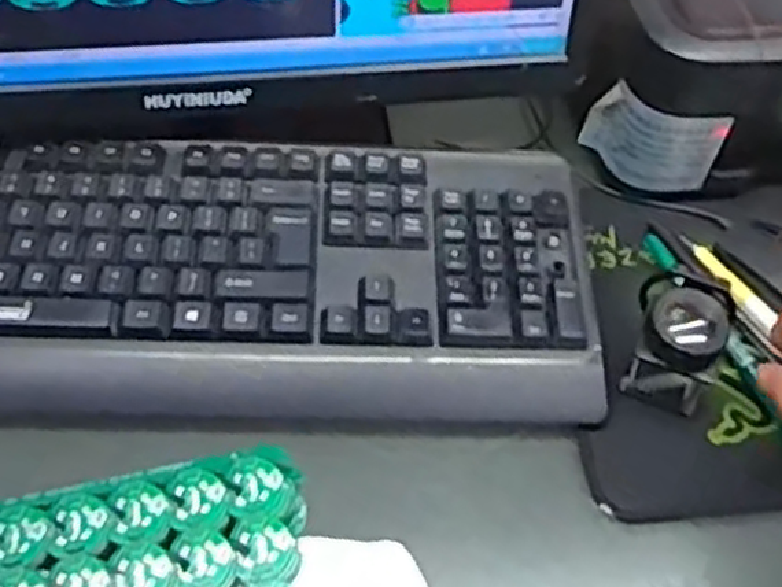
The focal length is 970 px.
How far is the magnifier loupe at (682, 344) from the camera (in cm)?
50.0
